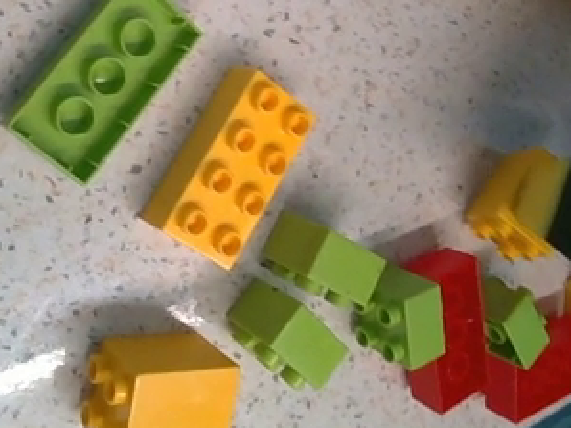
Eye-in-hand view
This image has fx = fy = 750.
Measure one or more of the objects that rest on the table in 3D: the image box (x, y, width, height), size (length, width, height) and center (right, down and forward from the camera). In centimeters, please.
1. yellow toy brick: [142, 67, 172, 202], [6.2, 3.4, 2.3], [-2.1, -1.8, 26.2] cm

